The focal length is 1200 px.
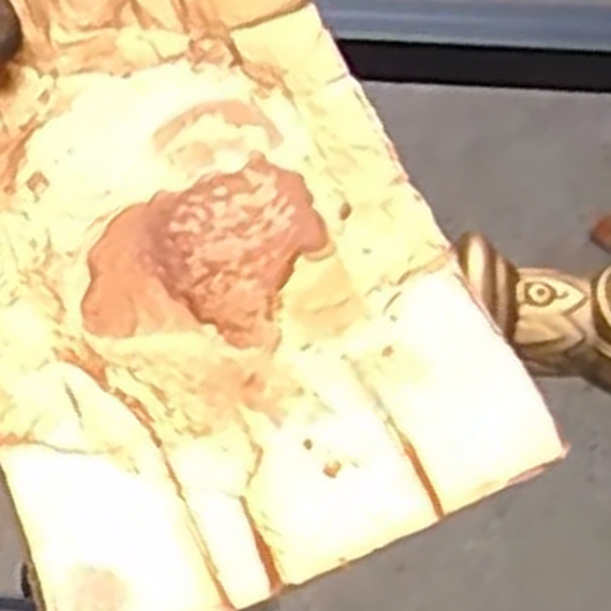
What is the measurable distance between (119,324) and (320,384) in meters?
0.048

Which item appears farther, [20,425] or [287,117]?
[287,117]

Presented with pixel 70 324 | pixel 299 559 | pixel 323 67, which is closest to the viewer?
pixel 299 559

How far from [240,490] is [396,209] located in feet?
0.249

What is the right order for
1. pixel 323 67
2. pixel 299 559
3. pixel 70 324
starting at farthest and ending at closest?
pixel 323 67 > pixel 70 324 > pixel 299 559

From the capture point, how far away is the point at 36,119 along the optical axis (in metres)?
0.296

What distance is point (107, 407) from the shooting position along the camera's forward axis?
0.263m

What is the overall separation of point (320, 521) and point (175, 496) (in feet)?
0.103

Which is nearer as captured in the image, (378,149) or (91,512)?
(91,512)

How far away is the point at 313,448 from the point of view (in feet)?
0.840

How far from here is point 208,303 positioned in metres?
0.273

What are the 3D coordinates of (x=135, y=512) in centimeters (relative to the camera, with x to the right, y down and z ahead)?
(-3.6, 4.4, 25.0)

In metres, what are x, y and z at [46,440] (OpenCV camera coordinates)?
(-0.057, 0.029, 0.259)

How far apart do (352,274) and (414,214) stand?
0.020 metres

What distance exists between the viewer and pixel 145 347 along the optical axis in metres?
0.269

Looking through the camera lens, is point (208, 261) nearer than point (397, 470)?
No

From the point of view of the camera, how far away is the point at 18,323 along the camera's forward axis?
27.2cm

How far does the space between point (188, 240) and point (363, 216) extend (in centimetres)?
4.1

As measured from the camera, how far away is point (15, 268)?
0.278 m

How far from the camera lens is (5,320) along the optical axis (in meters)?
0.272

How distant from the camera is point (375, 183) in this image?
0.937 feet

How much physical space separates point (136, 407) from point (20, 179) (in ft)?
0.218

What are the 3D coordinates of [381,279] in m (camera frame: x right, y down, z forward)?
(0.017, -0.006, 0.277)
